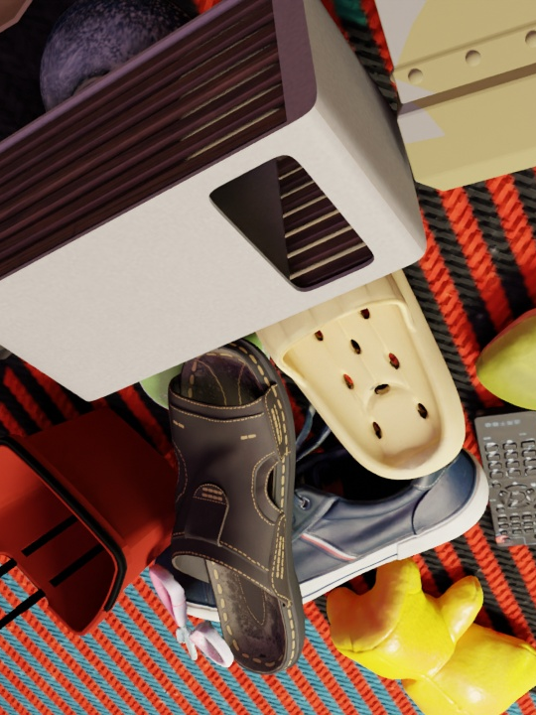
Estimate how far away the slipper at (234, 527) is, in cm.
64.3
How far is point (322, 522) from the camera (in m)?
0.659
